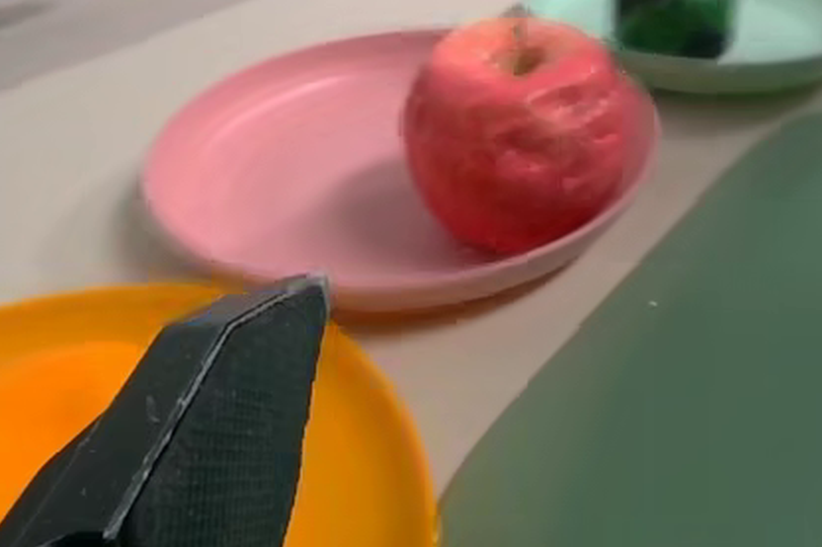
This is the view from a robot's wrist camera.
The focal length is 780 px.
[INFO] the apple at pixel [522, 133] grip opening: 7.9 cm.
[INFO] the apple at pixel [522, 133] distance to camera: 23.6 cm.
